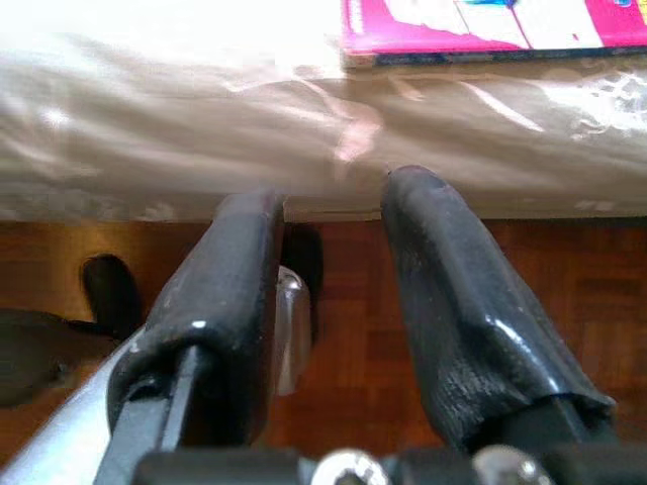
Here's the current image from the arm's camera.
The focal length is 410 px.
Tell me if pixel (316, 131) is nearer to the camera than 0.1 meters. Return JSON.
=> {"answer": false}
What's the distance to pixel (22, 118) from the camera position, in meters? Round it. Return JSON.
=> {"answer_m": 0.25}
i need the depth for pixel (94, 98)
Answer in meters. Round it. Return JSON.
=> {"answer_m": 0.24}
